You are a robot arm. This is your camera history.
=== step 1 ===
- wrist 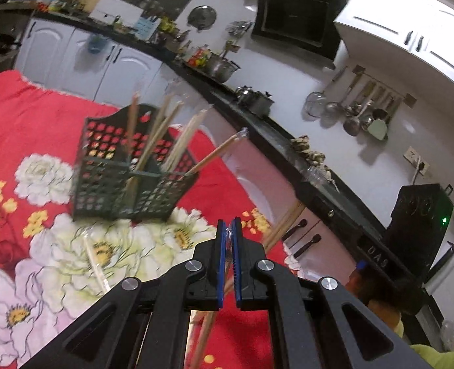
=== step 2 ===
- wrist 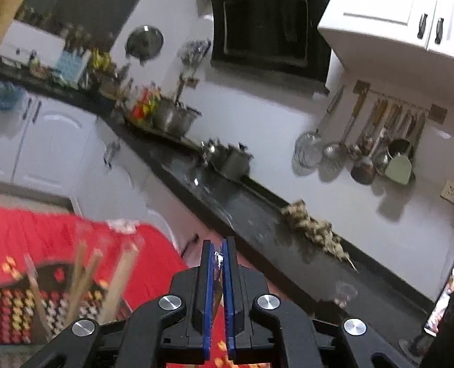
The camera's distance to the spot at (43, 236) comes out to 46 cm.
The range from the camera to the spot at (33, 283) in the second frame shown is 17 cm.
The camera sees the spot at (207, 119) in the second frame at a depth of 172 cm.
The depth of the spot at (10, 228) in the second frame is 42 cm.
